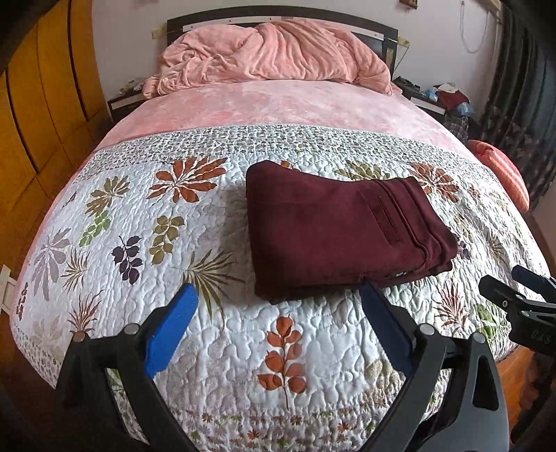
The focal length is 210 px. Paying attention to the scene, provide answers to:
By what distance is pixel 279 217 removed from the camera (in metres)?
0.263

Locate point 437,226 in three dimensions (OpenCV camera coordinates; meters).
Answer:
(0.239, -0.003, 0.258)

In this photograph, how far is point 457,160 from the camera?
1.801 ft

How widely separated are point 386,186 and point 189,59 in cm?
119.8

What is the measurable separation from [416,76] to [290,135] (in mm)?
1979

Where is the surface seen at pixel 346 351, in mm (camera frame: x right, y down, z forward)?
(82, 149, 220)

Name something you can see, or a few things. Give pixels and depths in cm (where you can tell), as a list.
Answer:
- headboard [215,17]
- folded pants [342,229]: 25.9 cm
- quilt [195,351]: 21.1 cm
- blanket [274,56]: 89.3 cm

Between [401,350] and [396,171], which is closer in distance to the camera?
[401,350]

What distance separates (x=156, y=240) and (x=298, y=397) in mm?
301

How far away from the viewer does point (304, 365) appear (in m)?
0.210

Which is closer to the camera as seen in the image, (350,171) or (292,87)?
(350,171)

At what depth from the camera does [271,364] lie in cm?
21.0

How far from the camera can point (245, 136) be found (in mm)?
507

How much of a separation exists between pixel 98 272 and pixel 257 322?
0.908ft

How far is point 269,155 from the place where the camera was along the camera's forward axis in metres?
0.449

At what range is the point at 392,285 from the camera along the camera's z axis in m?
0.235

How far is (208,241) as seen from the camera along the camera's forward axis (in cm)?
30.6

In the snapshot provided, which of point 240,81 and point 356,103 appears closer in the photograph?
point 356,103
